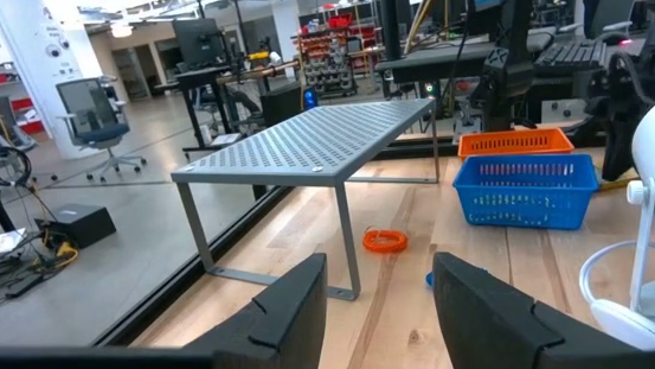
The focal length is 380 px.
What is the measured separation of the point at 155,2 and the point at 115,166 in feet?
6.21

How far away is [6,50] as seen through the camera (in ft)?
13.30

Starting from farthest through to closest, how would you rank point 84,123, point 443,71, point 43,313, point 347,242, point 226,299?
point 84,123 > point 43,313 > point 443,71 > point 226,299 > point 347,242

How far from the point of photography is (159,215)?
3130 millimetres

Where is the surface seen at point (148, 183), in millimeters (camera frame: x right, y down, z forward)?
(-1830, -9, 4021)

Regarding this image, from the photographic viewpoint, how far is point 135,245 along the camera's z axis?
2.67m

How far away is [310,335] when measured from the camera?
79 mm

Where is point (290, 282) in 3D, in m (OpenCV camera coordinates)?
(-0.008, 0.021, 0.083)

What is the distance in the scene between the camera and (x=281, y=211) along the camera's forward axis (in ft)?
2.05

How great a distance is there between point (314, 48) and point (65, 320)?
10.886ft

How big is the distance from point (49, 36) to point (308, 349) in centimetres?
538.9

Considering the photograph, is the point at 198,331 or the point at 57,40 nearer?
the point at 198,331

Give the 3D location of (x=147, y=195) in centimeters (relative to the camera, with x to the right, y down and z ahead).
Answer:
(-169.1, 10.3, 368.9)

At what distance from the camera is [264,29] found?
4.31 m

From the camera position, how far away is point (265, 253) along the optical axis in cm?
50.5

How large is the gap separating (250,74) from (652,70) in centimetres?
396.8

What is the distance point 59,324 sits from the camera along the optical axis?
195.2cm

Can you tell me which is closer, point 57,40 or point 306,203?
point 306,203

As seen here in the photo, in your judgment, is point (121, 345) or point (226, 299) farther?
point (226, 299)

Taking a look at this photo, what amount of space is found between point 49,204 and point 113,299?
2372mm

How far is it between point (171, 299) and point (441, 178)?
17.31 inches

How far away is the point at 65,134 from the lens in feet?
15.01

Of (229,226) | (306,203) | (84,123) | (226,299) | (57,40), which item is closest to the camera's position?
(226,299)
